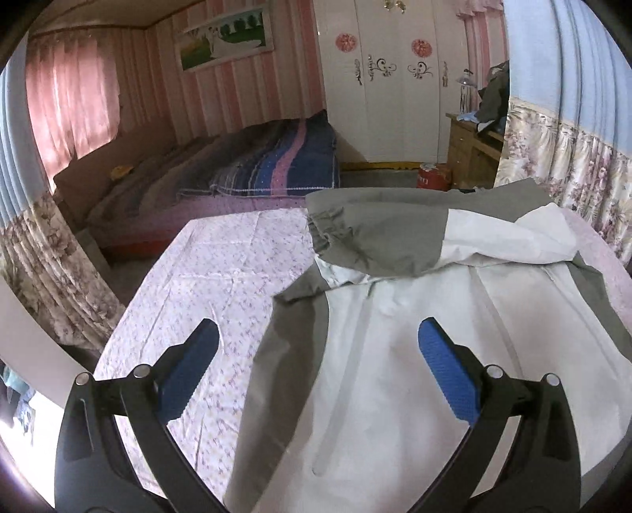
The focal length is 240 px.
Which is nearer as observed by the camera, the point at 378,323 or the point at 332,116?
the point at 378,323

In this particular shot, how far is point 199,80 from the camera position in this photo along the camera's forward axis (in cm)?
231.0

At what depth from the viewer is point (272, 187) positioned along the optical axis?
3.896 ft

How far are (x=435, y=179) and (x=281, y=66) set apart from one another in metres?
2.19

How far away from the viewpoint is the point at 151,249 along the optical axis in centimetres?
150.0

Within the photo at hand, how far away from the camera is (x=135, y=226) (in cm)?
136.5

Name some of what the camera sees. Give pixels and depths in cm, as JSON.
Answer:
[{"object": "wooden desk", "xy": [474, 150], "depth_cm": 138.5}, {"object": "bed", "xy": [252, 173], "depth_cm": 123.0}, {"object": "pale floral cloth", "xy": [205, 284], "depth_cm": 32.5}, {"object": "white wardrobe", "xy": [395, 98], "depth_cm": 198.1}, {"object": "red container", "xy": [432, 177], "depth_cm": 175.9}]

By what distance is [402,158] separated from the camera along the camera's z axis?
2392mm

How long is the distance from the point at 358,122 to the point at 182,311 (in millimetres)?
2434

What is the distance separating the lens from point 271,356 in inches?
7.81

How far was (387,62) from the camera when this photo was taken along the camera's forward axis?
1.74m

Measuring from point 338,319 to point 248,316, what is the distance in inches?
4.25

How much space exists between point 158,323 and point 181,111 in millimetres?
3487

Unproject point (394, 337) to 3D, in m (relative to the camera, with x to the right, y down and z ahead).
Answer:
(0.076, 0.083, 0.219)

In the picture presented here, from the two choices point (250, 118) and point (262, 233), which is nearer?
point (262, 233)

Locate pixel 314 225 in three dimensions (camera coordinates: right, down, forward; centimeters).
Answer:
(-0.2, -3.5, 31.1)

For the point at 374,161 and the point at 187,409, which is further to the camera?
the point at 374,161

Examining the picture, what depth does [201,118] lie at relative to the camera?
2.67 metres
